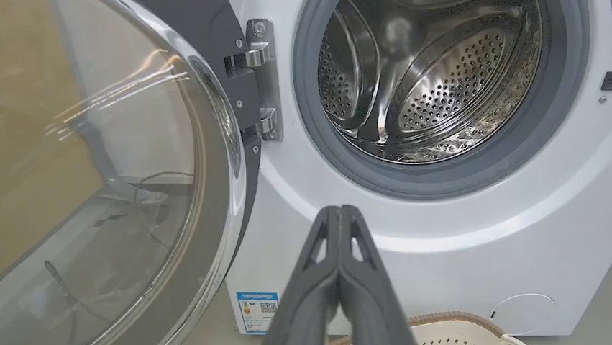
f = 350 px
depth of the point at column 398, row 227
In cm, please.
Maybe 49.4 cm.

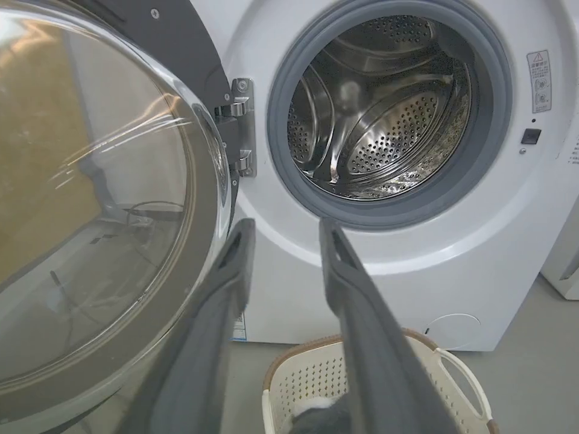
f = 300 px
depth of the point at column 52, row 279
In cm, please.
Maybe 24.7 cm.

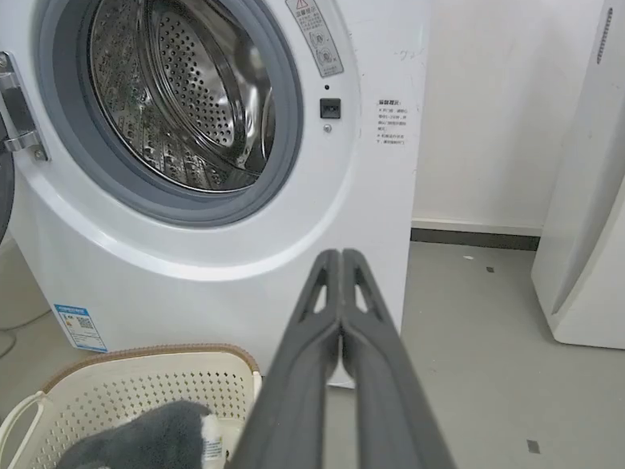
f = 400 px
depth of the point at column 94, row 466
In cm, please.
Maybe 46.8 cm.

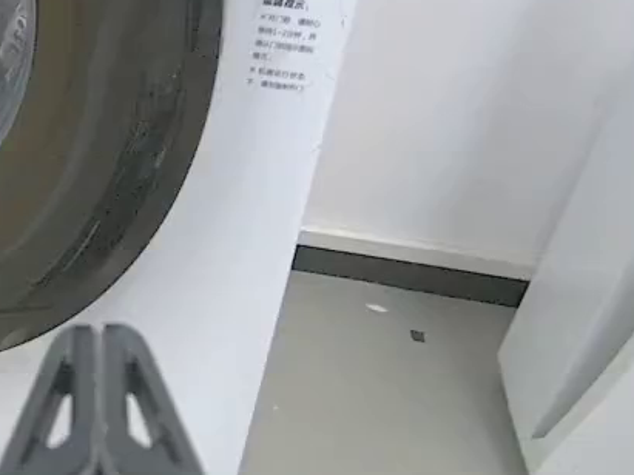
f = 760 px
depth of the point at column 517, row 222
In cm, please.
Maybe 102.2 cm.

